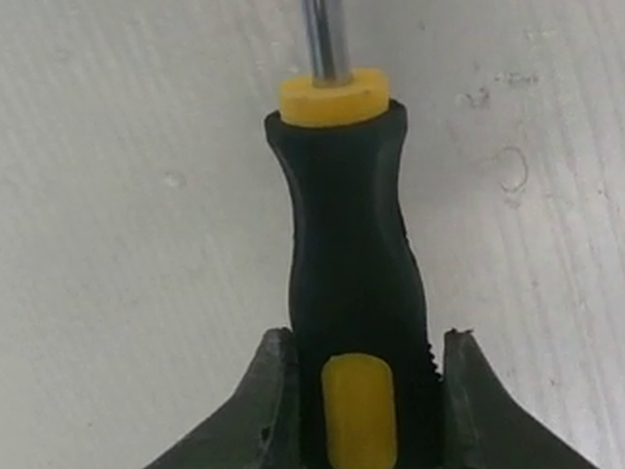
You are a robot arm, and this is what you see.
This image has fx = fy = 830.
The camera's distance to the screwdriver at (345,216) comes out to 13.3 cm.
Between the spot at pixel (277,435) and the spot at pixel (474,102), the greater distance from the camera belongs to the spot at pixel (474,102).
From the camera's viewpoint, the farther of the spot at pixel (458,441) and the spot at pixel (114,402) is the spot at pixel (114,402).
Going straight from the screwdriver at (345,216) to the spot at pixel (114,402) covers 11.3 cm.
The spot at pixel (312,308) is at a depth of 13.7 cm.
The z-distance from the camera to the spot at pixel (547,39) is 17.0 cm.
